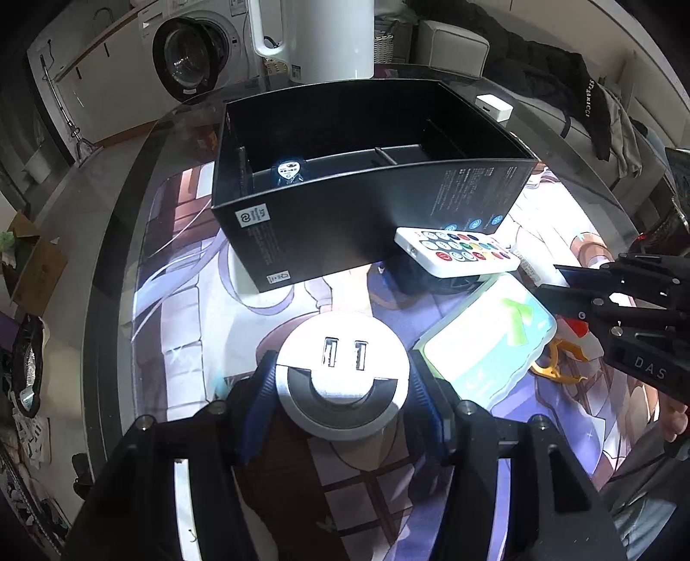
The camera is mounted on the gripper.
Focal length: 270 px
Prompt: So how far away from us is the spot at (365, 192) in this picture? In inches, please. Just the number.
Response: 4.2

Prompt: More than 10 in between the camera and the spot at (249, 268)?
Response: no

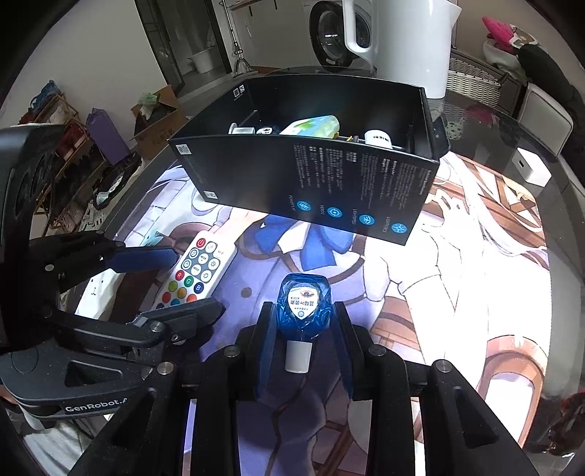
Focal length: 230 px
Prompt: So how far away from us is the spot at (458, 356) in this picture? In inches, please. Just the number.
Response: 4.0

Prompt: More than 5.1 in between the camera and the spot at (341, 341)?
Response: no

